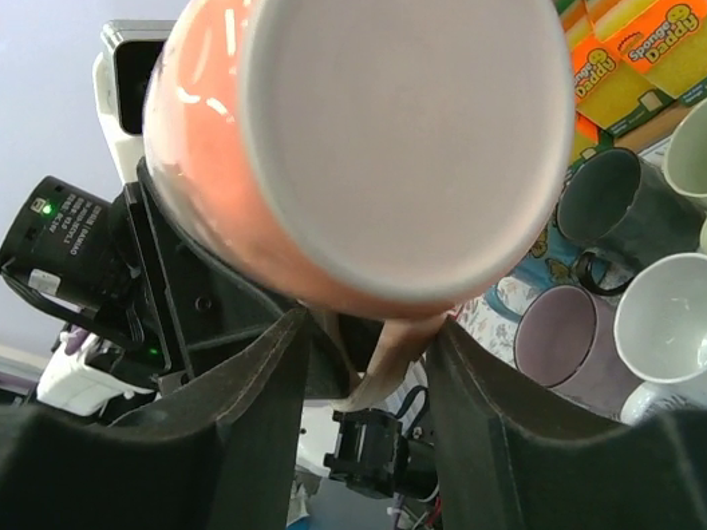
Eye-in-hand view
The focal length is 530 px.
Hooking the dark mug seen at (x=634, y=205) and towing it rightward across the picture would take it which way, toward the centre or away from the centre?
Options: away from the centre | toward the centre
away from the centre

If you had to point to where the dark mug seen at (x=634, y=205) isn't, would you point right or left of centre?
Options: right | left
left

